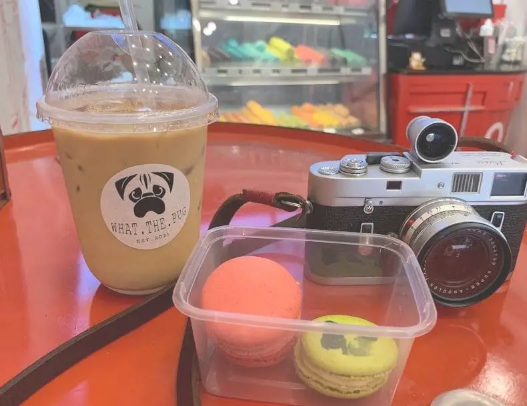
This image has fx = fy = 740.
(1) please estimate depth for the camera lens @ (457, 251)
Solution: 40.9 cm
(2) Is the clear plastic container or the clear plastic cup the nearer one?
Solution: The clear plastic cup
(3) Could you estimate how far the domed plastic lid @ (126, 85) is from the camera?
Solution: 40.5 cm
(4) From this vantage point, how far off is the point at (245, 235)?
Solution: 40.8 cm
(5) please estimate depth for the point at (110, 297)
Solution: 40.7 cm
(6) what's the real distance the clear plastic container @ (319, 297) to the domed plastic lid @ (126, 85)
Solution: 15.9 cm
